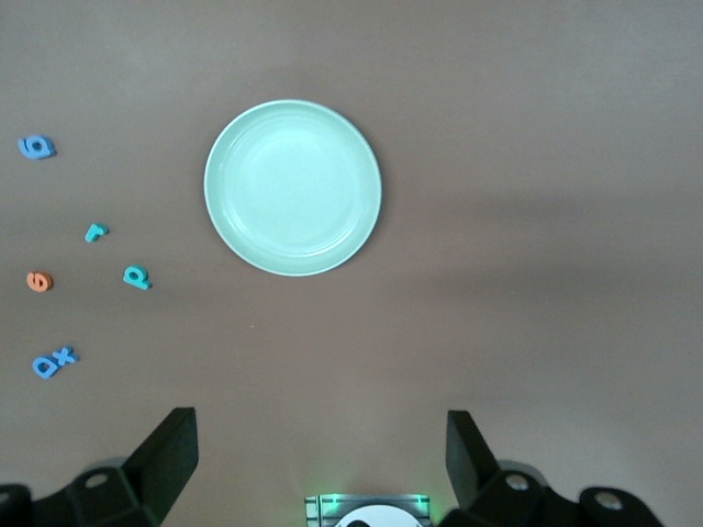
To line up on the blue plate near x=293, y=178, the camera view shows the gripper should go up.
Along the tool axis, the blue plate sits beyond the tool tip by 34 centimeters.
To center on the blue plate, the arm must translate left.
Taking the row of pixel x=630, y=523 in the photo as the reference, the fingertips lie above it.
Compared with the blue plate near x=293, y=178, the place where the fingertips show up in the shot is lower.
